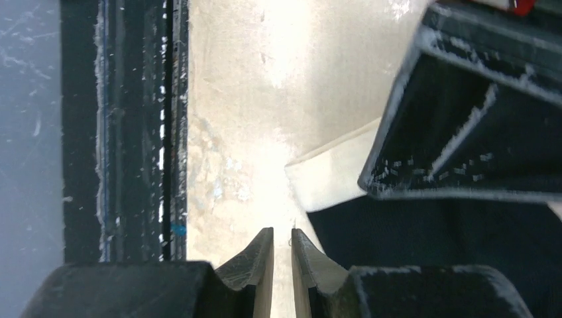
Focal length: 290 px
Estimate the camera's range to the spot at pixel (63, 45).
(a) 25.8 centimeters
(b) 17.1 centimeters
a
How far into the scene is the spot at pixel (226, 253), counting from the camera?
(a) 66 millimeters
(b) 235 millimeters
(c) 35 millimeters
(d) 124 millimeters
b
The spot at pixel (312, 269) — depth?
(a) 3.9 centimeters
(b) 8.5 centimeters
b
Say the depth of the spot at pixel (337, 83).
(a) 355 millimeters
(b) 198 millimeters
b
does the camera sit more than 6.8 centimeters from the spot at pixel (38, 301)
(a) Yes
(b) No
b
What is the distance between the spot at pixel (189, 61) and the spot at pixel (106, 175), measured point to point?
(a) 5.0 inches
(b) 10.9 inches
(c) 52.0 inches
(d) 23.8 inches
a
